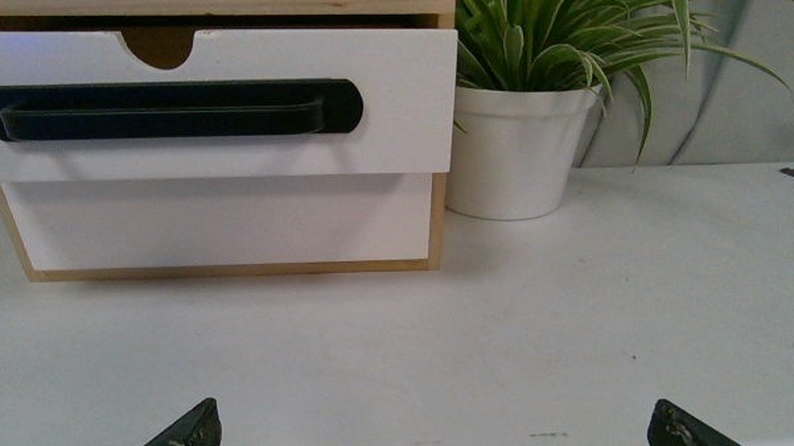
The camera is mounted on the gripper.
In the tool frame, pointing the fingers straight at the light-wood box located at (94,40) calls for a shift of 0.166 m to the left and 0.047 m up.
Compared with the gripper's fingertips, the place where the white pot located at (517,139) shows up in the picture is higher.
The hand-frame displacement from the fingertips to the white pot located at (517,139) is 0.118 m to the right, 0.051 m down and 0.424 m forward.
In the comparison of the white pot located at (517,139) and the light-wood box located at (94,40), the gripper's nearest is the light-wood box.
